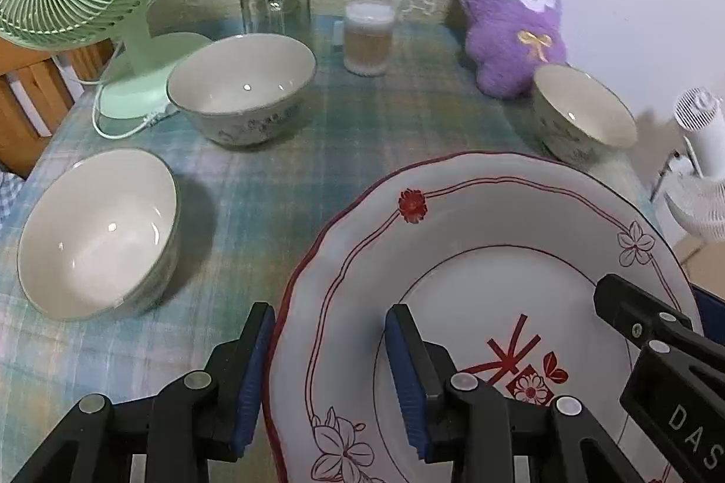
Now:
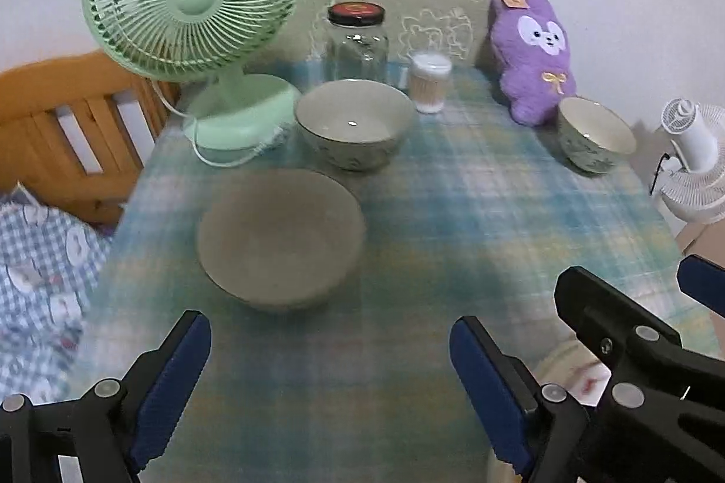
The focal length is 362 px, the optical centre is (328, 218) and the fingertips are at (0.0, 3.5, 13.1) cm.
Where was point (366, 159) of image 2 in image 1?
[237, 133]
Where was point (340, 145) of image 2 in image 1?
[200, 117]
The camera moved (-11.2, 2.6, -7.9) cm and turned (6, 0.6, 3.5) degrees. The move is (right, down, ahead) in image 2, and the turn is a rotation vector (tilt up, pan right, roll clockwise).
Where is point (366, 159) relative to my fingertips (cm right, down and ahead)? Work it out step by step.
Same point in image 1: (237, 133)
Lens distortion: small
Without the rotation = (237, 133) rotated by (-6, -0.6, -3.5) degrees = (231, 178)
Parallax in x = 231 − 366 = -135 px
Pixels from centre = 231 − 328 = -97 px
Depth = (focal length × move right − pixels from centre × move ahead) / parallax = (362 × (-11.2) − (-97) × (-7.9)) / (-135) = (-4054.4 − 766.3) / (-135) = -4820.7 / (-135) = 35.7 cm
Right of the camera = (x − centre x) × depth / focal length = (366 − 328) × 35.7 / 362 = 3.7 cm
Down from the camera = (y − centre y) × depth / focal length = (159 − 218) × 35.7 / 362 = -5.8 cm
From the fingertips = (right, down, depth) − fingertips = (3.7, -5.8, 35.7) − (0.0, 3.5, 13.1) = (3.7, -9.3, 22.6) cm
Is that point where the fingertips would close? no
